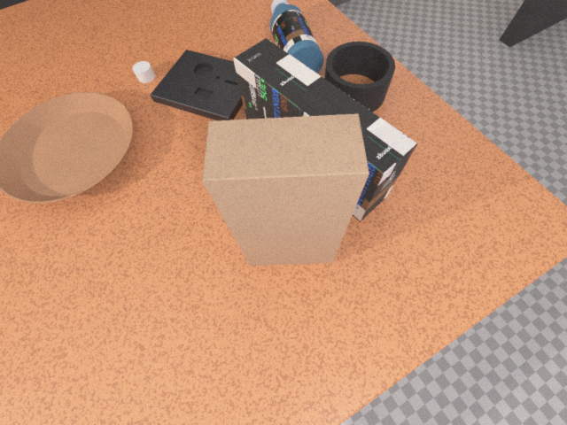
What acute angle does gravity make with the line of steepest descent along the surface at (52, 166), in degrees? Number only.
90

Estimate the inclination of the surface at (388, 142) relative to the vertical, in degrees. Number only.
90

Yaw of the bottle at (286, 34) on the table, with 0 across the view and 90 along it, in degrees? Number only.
75

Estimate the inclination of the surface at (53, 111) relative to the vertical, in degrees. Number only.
43

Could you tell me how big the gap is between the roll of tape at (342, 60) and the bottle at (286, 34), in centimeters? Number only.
1.1

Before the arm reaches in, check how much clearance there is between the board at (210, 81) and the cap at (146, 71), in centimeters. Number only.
2.7

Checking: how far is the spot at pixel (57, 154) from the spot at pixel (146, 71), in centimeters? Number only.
17.6

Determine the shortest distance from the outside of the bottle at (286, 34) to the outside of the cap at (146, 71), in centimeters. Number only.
19.7

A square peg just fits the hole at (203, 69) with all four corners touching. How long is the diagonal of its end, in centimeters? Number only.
3.0

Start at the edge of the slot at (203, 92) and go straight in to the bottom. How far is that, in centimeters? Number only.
0.4

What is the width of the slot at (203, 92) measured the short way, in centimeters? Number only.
1.4

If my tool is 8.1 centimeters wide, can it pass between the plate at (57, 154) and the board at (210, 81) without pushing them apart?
no

